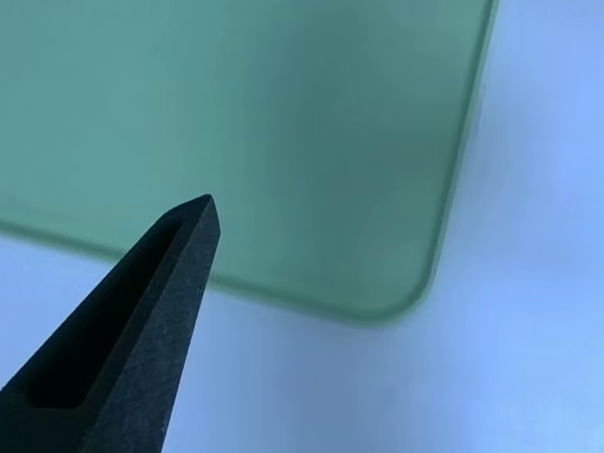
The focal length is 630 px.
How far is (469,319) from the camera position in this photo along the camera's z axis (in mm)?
322

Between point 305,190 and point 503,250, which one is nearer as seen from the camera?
point 503,250

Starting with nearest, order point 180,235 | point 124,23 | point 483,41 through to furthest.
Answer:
point 180,235 → point 483,41 → point 124,23

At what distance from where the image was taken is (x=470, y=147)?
32.9 centimetres

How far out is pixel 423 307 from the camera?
0.33m

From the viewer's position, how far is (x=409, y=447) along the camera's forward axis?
12.81 inches

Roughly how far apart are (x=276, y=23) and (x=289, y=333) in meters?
0.17

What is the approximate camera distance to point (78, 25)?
39.3 cm

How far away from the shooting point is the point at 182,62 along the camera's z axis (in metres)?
0.37

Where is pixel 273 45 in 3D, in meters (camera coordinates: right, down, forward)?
(-0.014, -0.101, 0.361)

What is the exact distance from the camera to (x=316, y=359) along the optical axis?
34.3cm

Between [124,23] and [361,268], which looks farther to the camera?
[124,23]

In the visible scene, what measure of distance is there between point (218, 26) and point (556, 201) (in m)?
0.21

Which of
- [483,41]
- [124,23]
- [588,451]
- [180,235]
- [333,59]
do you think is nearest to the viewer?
[180,235]

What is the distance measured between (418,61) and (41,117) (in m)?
0.22

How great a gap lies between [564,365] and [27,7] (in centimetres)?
37.0

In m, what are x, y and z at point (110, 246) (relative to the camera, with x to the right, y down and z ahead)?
(-0.106, 0.012, 0.377)

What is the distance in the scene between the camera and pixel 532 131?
12.65 inches

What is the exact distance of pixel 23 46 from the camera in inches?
15.82

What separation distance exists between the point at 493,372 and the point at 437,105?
146 millimetres

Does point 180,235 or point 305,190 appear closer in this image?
point 180,235

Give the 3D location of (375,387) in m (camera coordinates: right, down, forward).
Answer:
(0.040, 0.087, 0.333)

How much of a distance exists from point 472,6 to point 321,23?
0.274ft
